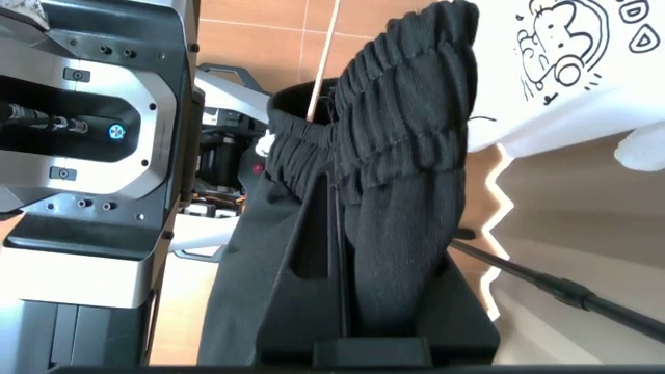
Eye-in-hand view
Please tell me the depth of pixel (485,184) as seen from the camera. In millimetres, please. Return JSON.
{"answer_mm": 1175}
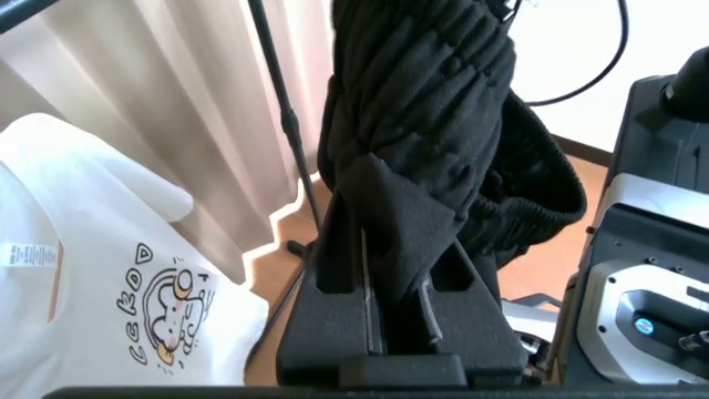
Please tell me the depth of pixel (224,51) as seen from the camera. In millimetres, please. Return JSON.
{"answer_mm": 782}
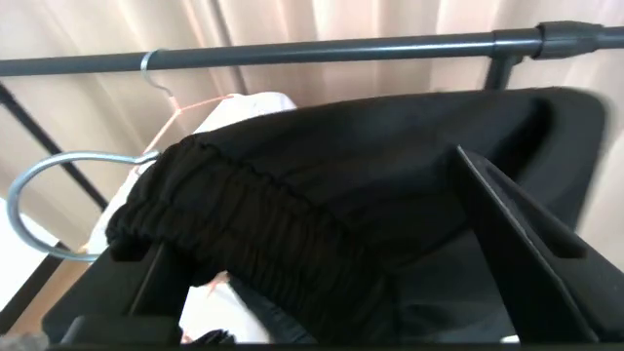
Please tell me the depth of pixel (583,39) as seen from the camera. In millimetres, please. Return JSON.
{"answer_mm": 288}
